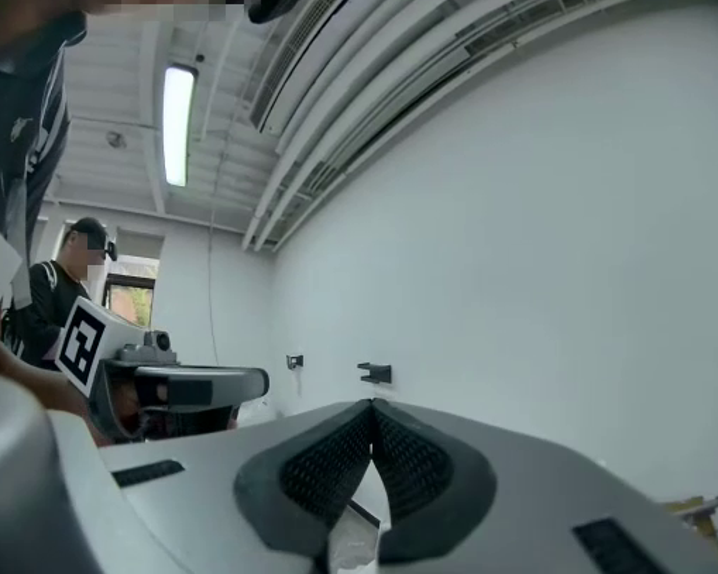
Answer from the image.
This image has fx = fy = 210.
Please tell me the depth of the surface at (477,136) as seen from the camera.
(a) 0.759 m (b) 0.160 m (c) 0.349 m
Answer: a
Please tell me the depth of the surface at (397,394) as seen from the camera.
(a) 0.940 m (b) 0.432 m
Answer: a
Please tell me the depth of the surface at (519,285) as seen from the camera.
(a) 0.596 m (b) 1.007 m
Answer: a
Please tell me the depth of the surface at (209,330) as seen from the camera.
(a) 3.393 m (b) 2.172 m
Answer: b
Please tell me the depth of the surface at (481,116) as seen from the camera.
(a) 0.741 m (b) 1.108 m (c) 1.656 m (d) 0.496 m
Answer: a
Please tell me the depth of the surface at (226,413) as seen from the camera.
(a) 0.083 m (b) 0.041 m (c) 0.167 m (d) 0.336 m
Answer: c
